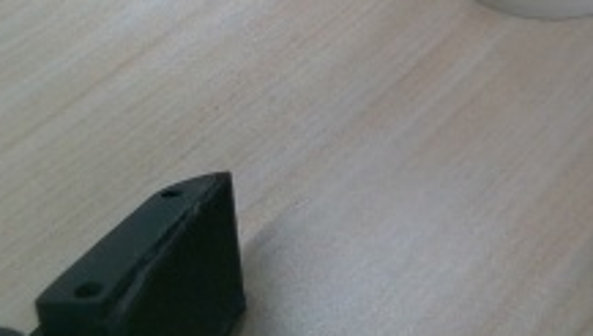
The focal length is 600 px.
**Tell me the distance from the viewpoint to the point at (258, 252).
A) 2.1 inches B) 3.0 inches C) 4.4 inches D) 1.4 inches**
C) 4.4 inches

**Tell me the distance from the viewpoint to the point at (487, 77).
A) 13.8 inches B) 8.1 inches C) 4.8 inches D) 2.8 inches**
C) 4.8 inches

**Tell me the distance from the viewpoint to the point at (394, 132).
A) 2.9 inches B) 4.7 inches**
B) 4.7 inches

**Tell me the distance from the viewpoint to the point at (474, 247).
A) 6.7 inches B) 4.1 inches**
B) 4.1 inches

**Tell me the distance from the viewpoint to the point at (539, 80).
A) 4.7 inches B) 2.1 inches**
A) 4.7 inches

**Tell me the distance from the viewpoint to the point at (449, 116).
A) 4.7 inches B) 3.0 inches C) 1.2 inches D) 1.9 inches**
A) 4.7 inches

